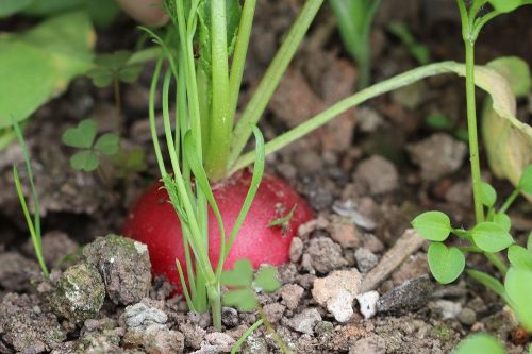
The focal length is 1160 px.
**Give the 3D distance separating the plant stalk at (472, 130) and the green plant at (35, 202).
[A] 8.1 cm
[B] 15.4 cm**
[A]

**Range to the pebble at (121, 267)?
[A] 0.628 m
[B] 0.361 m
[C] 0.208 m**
[C]

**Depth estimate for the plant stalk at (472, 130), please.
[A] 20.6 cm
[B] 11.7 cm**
[A]

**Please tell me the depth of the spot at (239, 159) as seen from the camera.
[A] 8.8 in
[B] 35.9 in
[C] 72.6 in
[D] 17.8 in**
[A]

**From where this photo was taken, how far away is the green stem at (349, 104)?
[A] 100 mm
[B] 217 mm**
[B]

